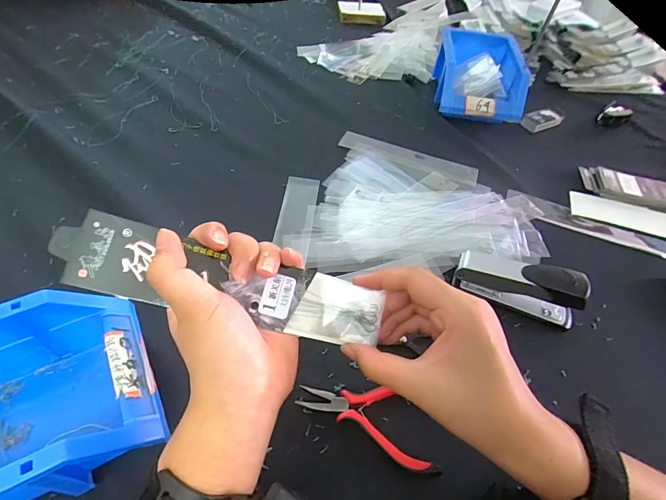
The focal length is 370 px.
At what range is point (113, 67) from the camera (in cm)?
61.1

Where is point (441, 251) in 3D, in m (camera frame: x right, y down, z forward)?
(0.123, 0.002, 0.417)

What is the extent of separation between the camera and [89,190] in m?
0.43

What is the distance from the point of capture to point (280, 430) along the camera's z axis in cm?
29.7

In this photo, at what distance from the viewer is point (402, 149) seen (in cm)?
53.5

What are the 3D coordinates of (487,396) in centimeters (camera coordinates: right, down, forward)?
(9.2, 8.8, 21.9)

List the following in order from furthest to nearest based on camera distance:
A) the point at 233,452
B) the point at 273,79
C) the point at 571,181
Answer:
the point at 273,79, the point at 571,181, the point at 233,452

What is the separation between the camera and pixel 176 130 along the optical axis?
0.52m

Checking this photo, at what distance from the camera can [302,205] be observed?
452 millimetres

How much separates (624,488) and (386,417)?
156mm

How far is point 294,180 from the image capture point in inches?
18.82

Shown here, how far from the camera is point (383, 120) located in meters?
0.59

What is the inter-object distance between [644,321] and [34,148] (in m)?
0.82

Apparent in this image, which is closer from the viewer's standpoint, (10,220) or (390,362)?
(390,362)

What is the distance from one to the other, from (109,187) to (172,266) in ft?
1.00

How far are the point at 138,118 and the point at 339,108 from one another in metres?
0.30

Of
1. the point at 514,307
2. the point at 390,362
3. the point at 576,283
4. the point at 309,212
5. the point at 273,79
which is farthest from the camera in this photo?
the point at 273,79

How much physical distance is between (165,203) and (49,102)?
27.7 cm

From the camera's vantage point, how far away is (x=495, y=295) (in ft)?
1.27

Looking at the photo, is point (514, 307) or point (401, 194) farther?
point (401, 194)

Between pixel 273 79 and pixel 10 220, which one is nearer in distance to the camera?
pixel 10 220

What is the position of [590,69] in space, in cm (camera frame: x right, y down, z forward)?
(50.6, -35.4, 71.8)

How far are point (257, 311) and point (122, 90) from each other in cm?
51.5
